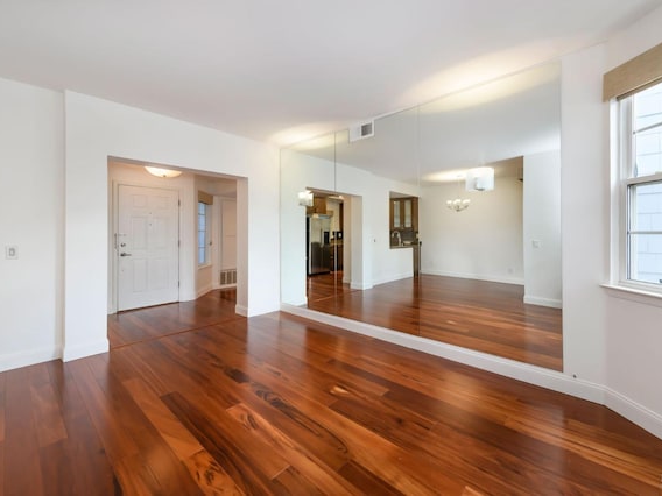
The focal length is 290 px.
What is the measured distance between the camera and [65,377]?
246cm

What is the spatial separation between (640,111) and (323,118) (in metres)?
2.77

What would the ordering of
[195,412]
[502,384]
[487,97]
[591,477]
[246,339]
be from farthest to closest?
[246,339] → [487,97] → [502,384] → [195,412] → [591,477]

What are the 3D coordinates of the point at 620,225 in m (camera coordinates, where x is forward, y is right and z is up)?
(2.02, 2.02, 0.16)

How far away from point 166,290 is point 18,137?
303 cm

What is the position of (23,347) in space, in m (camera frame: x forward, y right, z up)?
(2.71, -2.92, -0.95)

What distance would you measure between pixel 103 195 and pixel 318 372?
9.42ft

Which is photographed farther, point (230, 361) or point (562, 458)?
point (230, 361)

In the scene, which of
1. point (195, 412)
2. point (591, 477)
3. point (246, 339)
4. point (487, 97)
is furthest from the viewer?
point (246, 339)

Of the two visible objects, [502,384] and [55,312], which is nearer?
[502,384]

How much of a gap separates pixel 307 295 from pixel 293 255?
0.69m

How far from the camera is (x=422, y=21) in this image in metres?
1.92

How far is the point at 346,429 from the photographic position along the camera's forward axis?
1.81 meters

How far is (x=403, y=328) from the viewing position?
11.1ft

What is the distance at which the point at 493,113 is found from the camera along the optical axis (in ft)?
9.82

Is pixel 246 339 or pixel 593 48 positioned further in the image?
pixel 246 339

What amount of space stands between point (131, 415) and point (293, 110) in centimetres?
315

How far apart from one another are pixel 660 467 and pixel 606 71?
2477 millimetres

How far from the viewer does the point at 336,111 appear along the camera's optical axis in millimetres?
3337

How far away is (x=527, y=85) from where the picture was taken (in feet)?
8.44

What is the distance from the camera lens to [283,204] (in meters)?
4.72

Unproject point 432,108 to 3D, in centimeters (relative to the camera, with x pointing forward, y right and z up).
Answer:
(316, 112, 152)

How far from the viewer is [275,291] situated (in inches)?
185
